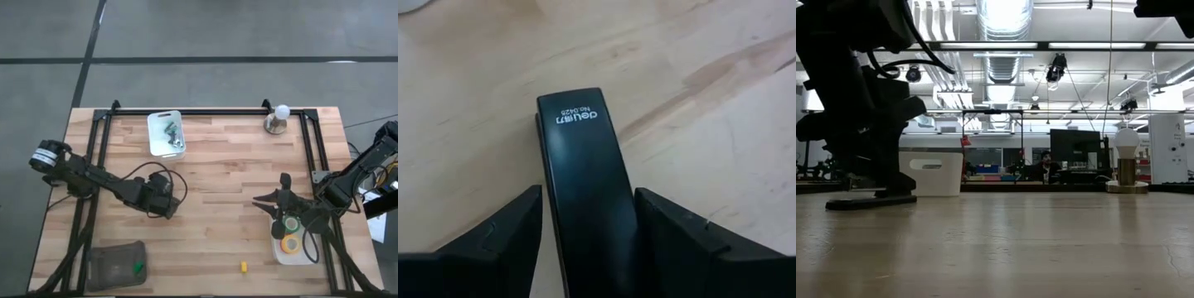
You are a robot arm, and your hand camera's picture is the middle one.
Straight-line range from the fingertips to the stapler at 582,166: 1.6 centimeters.
